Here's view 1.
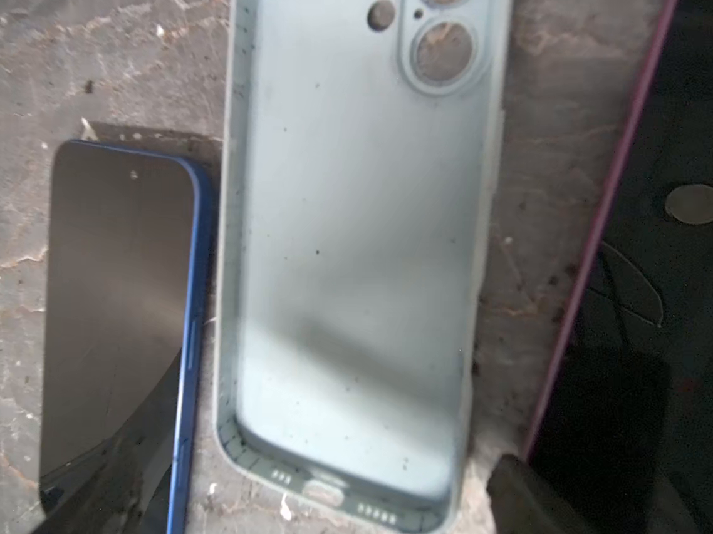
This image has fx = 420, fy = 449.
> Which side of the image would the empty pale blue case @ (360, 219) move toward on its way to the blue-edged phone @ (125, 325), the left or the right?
Left
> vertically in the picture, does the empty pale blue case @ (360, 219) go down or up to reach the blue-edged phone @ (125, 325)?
Down
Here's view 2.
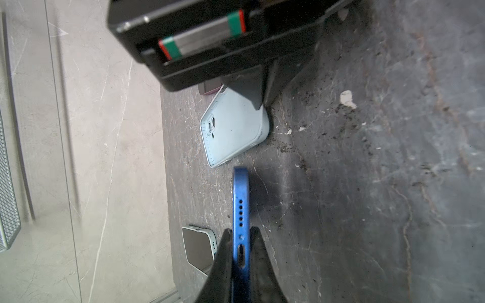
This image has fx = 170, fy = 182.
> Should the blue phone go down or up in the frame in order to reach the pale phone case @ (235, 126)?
Up
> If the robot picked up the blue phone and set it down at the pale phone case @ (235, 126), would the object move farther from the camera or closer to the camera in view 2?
Farther
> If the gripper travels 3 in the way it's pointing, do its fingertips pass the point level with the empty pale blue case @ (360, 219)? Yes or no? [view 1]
Yes
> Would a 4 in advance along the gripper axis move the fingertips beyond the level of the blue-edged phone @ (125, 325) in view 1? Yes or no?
Yes
